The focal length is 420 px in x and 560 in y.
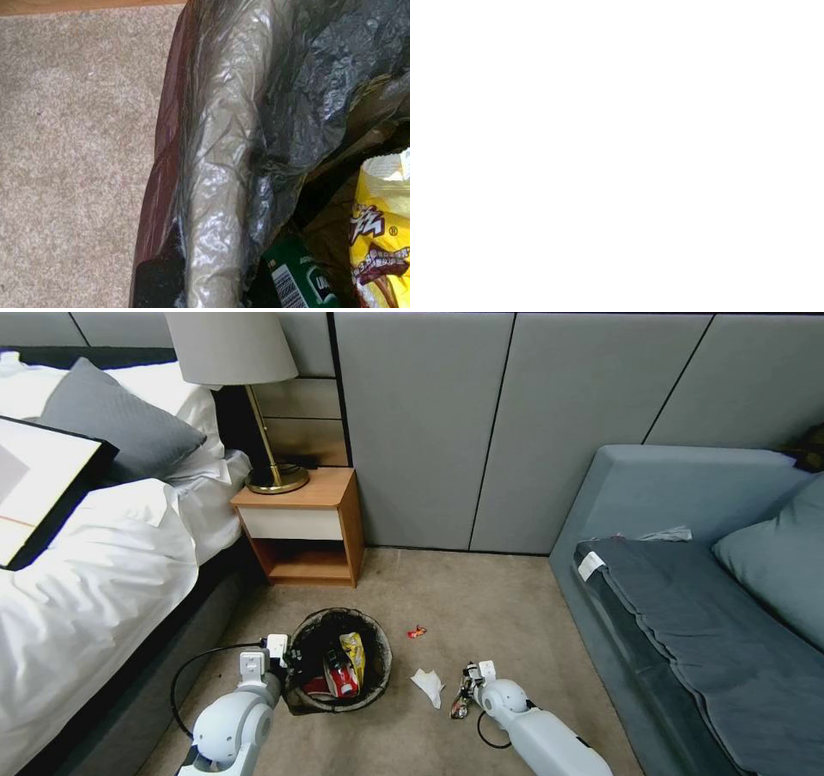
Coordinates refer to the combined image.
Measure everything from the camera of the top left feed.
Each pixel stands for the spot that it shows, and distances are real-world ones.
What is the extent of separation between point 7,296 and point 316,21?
16.29 inches

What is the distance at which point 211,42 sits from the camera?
136 mm

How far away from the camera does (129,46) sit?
2.101ft

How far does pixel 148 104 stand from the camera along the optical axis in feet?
1.897

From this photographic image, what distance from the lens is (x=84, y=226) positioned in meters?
0.481

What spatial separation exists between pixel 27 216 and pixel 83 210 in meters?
0.070

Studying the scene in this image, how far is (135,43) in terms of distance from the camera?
642 millimetres

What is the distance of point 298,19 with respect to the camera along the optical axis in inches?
5.36

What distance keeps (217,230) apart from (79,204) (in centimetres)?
42.1

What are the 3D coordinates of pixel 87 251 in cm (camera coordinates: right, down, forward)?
(-13.4, 8.2, 46.5)

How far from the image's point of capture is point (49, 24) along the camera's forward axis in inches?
26.45

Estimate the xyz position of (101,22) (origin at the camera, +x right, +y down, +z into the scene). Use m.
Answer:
(-0.163, -0.154, 0.671)

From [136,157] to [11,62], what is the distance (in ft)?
0.825

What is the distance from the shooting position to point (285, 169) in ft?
0.458

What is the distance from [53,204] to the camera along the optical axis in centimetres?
49.9

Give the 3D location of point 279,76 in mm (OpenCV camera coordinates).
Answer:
(22, -17, 132)

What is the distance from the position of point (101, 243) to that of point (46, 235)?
6.7 centimetres
